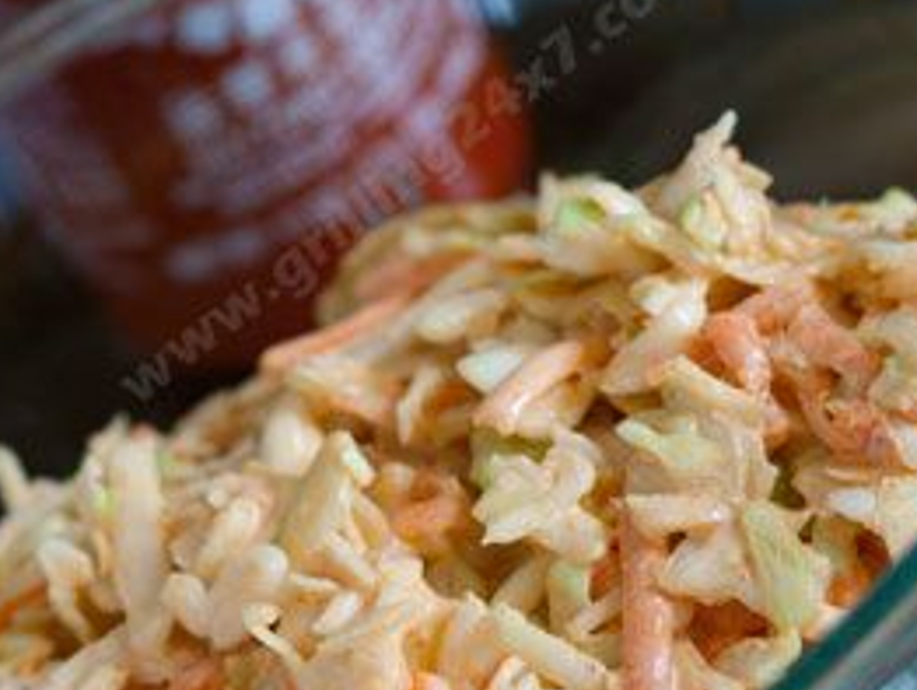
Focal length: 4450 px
From the lens, the green cabbage piece at 785,565 is about 46.3 cm away.
